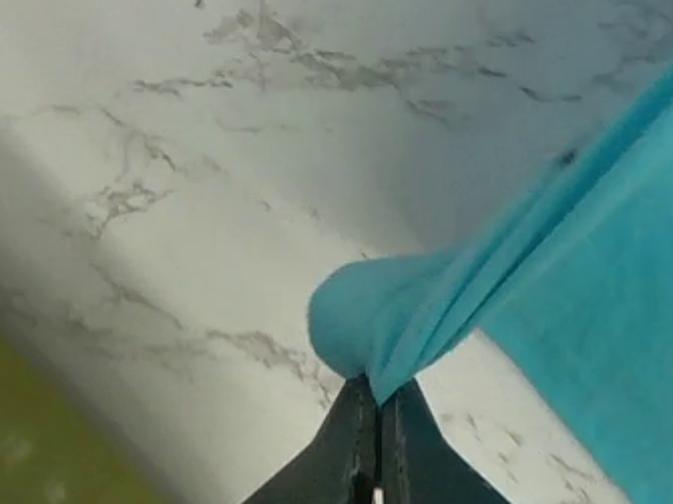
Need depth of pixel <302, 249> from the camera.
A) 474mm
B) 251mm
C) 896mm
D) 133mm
B

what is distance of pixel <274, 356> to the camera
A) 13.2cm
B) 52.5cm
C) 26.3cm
C

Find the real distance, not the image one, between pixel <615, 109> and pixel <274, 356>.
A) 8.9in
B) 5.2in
B

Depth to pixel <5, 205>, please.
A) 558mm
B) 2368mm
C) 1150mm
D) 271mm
D

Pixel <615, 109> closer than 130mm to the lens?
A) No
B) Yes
A

